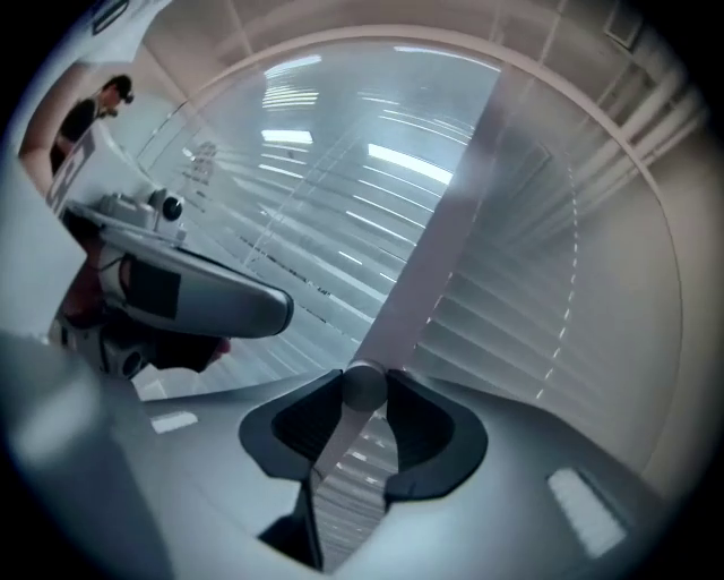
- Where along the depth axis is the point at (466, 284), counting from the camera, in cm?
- 13.9 cm
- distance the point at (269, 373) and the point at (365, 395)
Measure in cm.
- 11.3 cm
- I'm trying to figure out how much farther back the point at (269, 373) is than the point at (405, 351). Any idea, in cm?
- 4.2 cm
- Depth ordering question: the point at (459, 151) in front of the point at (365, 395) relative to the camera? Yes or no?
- No
